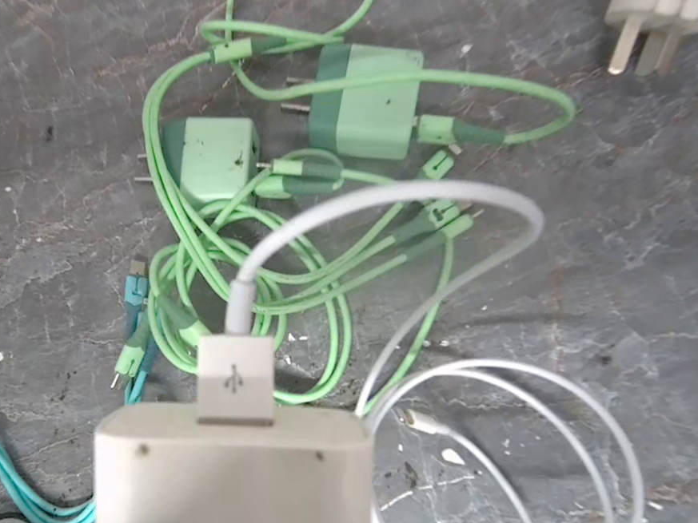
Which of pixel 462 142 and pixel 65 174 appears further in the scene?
pixel 65 174

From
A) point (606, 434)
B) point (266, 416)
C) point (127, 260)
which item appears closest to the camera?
point (266, 416)

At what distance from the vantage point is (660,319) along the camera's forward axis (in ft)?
0.817

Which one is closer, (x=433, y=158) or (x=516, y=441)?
(x=516, y=441)

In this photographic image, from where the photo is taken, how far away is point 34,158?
0.282 meters

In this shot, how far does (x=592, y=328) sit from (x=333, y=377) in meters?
0.109

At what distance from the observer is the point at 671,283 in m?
0.252

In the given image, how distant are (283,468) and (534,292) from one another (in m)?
0.195

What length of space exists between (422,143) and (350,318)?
8.5 centimetres

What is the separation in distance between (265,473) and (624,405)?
0.669 feet

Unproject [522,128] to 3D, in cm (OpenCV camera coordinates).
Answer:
(7.4, -5.5, 27.1)

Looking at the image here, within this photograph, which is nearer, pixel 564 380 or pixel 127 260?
pixel 564 380

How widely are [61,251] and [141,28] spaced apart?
0.415 ft

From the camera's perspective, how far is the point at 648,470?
0.236m

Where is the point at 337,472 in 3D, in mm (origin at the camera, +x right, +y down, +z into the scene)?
(-2, 30, 81)

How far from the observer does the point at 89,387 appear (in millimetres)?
252

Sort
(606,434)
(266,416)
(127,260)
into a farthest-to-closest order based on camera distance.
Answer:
(127,260)
(606,434)
(266,416)

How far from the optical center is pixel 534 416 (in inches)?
9.52

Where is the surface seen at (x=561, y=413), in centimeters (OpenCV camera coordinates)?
(8.5, 6.1, 24.2)

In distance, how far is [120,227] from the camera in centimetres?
27.0

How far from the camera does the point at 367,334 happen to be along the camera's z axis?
0.252m

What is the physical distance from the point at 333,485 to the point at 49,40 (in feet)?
1.051

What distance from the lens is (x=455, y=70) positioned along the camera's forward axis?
279 millimetres
